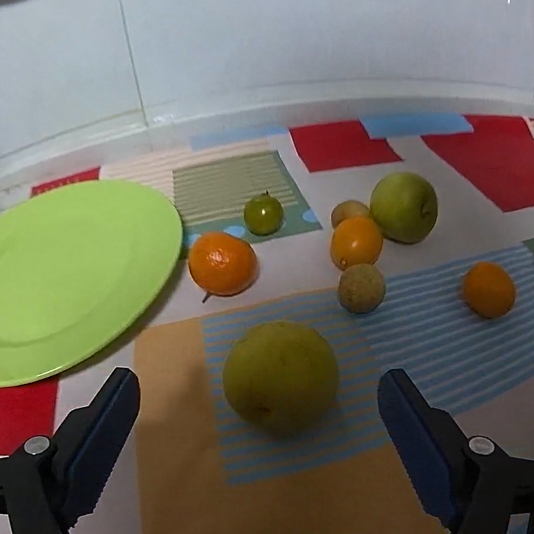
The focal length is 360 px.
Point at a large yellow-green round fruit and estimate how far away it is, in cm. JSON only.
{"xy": [281, 377], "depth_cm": 12.9}
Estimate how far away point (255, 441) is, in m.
0.15
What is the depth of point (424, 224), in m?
0.22
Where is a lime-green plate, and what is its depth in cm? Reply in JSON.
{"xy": [52, 283], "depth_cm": 23.3}
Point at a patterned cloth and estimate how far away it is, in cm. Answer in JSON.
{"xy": [292, 524], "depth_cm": 12.2}
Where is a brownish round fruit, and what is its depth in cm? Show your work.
Location: (361, 288)
Edge pixels: (361, 264), (361, 313)
Size in the image = 313 − 264 = 49 px
Physical size ≈ 2.7 cm
Distance = focal length × physical size / size in the image = 360 × 2.7 / 49 = 19.8 cm
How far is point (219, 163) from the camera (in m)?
0.34
